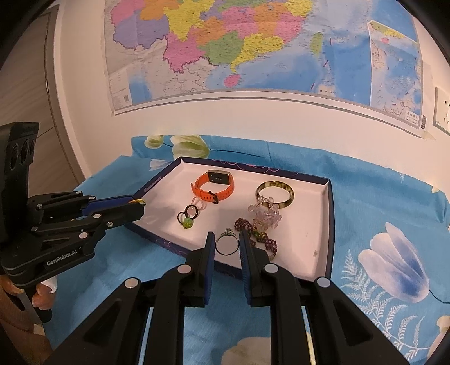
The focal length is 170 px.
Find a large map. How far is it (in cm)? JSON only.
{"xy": [185, 53], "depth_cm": 29.1}
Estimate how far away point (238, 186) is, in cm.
29.8
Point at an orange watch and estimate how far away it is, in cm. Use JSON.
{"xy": [216, 176], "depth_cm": 30.2}
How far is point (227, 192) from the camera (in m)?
0.27
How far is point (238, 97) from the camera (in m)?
0.32
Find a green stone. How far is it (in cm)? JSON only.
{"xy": [188, 222], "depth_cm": 23.3}
